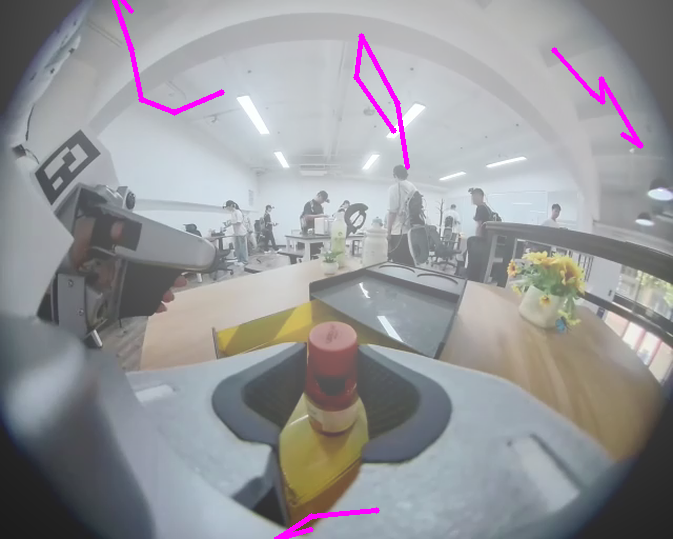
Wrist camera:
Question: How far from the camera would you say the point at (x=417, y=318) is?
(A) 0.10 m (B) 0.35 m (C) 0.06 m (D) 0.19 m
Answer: D

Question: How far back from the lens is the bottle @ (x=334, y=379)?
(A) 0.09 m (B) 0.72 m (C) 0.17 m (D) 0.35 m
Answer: A

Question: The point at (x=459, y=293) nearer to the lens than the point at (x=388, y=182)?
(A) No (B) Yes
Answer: B

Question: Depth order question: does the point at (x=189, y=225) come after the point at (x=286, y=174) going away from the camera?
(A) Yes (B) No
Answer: B

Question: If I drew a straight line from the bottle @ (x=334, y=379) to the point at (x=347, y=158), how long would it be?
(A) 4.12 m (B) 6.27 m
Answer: B

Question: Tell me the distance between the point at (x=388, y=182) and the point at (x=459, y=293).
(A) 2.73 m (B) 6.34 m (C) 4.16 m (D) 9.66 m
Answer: B

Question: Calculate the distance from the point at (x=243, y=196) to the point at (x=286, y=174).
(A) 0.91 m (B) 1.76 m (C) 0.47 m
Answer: B

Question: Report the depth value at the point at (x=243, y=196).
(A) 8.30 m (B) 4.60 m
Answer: B

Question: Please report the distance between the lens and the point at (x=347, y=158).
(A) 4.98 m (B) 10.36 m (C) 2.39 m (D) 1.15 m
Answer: A

